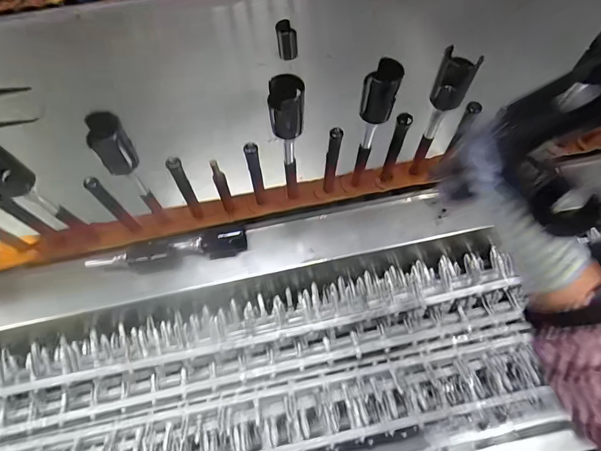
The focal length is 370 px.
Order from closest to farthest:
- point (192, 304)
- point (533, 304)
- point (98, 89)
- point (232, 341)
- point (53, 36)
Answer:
point (533, 304) < point (232, 341) < point (192, 304) < point (53, 36) < point (98, 89)

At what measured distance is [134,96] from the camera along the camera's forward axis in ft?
3.379

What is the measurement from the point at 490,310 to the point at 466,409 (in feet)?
0.527

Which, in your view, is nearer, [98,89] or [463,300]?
[463,300]

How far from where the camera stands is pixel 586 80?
48.9cm

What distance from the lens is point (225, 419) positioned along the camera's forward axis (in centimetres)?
57.0

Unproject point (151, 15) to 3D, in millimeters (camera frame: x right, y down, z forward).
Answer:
(-371, -520, 923)

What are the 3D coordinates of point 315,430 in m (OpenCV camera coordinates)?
(0.025, 0.330, 0.598)

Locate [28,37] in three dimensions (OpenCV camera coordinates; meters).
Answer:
(-0.650, -0.450, 0.887)

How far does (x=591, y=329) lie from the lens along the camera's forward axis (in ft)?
0.979

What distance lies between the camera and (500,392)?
1.896 feet

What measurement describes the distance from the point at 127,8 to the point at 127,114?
267mm

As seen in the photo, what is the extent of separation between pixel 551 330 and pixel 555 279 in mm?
50

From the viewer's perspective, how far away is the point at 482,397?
56.9 centimetres

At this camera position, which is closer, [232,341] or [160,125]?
[232,341]

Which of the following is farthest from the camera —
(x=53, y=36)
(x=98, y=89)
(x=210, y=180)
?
(x=210, y=180)

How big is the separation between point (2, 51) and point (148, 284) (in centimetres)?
70.4

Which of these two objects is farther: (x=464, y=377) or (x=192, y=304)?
(x=192, y=304)

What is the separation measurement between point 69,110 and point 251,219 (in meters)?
0.739

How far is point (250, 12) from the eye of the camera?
93.3 cm

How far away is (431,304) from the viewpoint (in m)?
0.610

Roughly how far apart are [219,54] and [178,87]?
0.496ft

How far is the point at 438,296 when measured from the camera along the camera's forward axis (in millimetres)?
604
